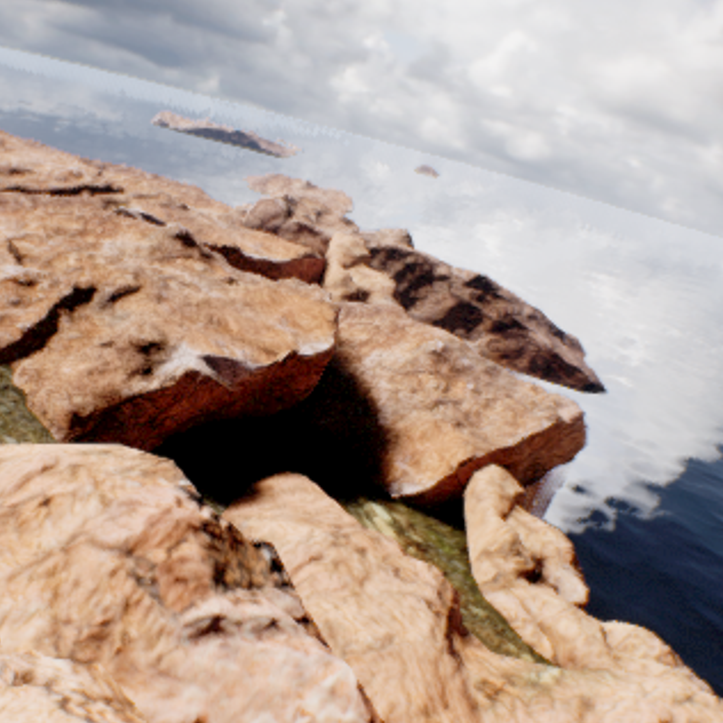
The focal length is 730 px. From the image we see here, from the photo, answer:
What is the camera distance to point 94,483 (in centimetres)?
2485

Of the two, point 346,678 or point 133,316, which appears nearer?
point 346,678

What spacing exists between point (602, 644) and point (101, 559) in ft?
105

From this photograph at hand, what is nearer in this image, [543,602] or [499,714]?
[499,714]

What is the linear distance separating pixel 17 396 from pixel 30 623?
1967 centimetres

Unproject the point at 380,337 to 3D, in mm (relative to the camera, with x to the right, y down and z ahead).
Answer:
(1366, -2286, 75409)

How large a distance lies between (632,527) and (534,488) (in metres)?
8.54

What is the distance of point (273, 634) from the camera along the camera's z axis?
22.8m

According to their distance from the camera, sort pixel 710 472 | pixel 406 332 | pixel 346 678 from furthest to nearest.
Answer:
pixel 710 472
pixel 406 332
pixel 346 678

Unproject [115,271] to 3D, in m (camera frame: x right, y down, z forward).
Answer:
(-17.78, -6.42, 50.36)

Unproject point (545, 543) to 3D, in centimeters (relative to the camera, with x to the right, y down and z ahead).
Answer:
(1206, 1257, 5271)

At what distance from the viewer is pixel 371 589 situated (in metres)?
34.2

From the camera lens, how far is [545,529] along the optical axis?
53.8 m

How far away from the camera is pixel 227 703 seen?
21165mm

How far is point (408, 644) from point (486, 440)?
3002 cm

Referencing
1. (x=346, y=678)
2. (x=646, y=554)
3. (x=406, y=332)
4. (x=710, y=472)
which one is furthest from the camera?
(x=710, y=472)

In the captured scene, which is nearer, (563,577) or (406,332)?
(563,577)

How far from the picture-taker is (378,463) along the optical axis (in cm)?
5835

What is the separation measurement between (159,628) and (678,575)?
51582 mm

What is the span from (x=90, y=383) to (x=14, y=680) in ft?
72.9

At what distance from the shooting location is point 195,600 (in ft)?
75.4

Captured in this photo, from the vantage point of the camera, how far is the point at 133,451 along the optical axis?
2804 centimetres

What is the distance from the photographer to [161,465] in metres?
27.4
